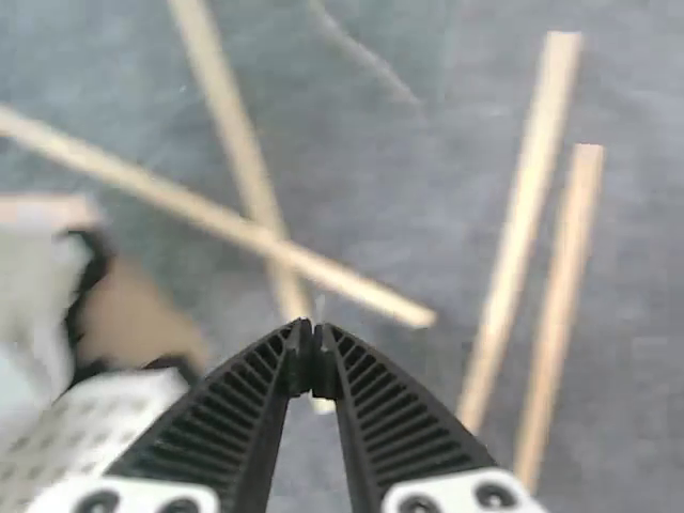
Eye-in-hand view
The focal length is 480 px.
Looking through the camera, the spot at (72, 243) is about 16 cm away.
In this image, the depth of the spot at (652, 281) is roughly 15 cm.
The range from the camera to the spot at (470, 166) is 15 cm.
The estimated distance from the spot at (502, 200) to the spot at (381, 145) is 4 cm.
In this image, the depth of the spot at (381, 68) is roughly 15 cm.
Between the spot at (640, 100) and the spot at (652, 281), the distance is 6 cm.
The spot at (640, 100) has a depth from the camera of 15 cm.
